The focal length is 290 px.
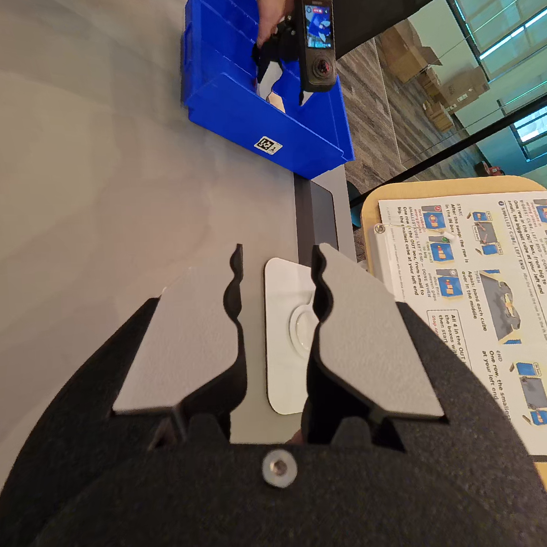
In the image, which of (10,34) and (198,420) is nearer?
(198,420)

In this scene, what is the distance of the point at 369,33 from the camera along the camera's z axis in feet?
3.320

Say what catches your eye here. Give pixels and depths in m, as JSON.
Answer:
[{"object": "grey table", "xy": [64, 187], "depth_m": 0.294}, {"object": "white plate", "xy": [283, 354], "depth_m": 0.416}, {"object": "printed instruction sheet", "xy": [509, 298], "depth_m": 0.314}, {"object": "tan board", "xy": [454, 187], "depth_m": 0.365}]

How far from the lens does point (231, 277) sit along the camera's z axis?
0.334 feet

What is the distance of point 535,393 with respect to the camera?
282 mm

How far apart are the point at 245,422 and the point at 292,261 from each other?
10.00 inches

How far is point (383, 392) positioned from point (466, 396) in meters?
0.019

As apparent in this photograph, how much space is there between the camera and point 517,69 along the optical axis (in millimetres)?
4741

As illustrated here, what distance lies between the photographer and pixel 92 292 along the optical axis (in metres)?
0.286

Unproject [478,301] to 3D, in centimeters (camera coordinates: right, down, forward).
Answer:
(22.6, 3.0, 31.5)

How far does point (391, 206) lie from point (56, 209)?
1.216ft

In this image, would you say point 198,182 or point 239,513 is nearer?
point 239,513

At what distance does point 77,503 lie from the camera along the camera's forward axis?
0.046m

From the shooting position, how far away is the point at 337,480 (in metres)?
0.048

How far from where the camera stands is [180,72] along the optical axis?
44.0 centimetres

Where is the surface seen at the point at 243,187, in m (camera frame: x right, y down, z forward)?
(-0.048, -0.138, 0.462)

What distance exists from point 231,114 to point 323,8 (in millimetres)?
165

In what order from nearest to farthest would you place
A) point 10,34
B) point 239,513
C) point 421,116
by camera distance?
point 239,513, point 10,34, point 421,116
